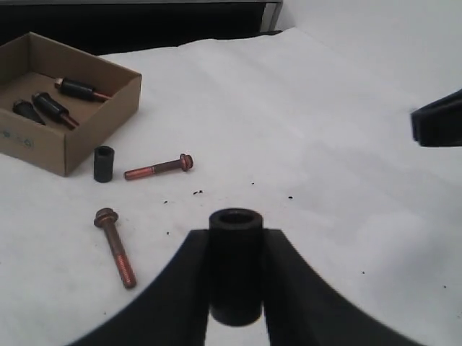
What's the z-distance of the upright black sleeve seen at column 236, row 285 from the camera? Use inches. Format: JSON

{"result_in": 4.1}

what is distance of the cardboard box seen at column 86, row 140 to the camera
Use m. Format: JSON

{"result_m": 0.352}

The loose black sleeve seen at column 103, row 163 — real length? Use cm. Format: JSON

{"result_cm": 3.6}

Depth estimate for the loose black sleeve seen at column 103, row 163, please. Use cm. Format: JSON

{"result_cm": 33.5}

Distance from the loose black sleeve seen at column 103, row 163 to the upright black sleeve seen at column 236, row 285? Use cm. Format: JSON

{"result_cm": 26.3}

